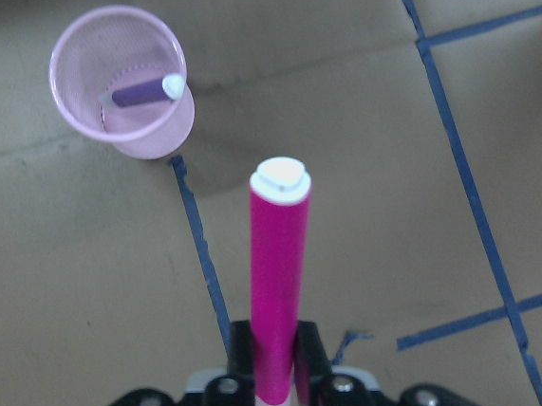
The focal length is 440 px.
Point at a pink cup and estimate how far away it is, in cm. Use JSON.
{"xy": [117, 46], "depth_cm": 29.3}
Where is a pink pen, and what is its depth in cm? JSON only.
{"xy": [281, 181], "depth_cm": 11.1}
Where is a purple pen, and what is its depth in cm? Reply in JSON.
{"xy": [167, 87], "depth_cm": 27.2}
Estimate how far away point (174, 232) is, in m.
0.374
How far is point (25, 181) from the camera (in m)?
0.377
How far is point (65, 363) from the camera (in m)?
0.359
